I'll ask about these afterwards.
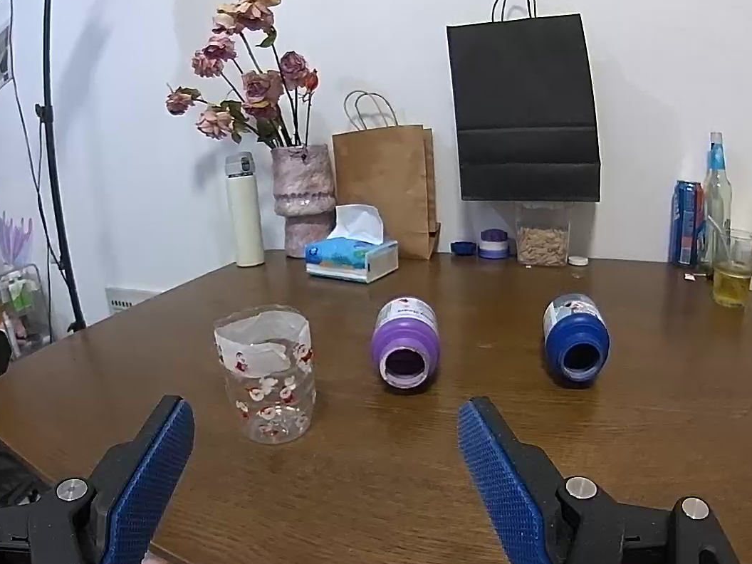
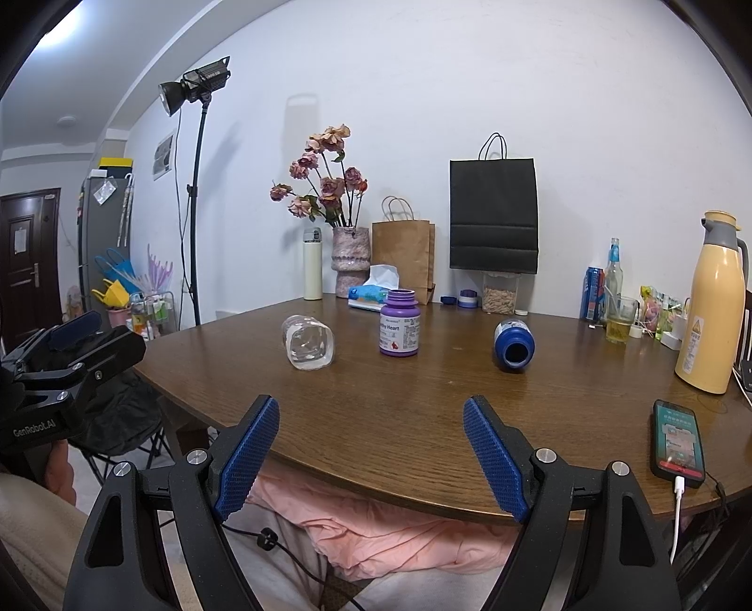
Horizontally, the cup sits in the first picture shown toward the left.
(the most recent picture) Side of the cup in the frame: right.
